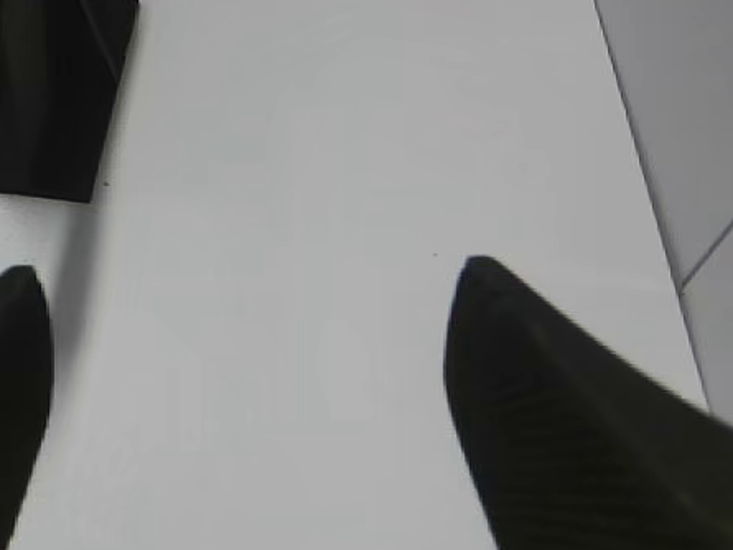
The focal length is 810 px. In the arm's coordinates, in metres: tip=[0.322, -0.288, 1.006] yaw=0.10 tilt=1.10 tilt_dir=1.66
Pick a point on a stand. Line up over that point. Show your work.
Stand: pixel (48, 40)
Where the gripper would land: below the picture
Error right in the picture: about -0.094 m
Error up in the picture: about 0.243 m
Picture right, in the arm's axes = (cos(yaw), sin(yaw)) = (cos(0.10), sin(0.10)) = (0.995, 0.100)
Picture up, in the arm's axes = (-sin(yaw), cos(yaw)) = (-0.100, 0.995)
Move = error right * picture right + error up * picture up = -0.094 * (0.995, 0.100) + 0.243 * (-0.100, 0.995) = (-0.118, 0.232) m
Target = tip + move = (0.322, -0.288) + (-0.118, 0.232) = (0.204, -0.056) m
Distance to move = sqrt((-0.118)^2 + 0.232^2) = 0.260 m
Lined up already (within 0.02 m)? 0.260 >= 0.02, so no
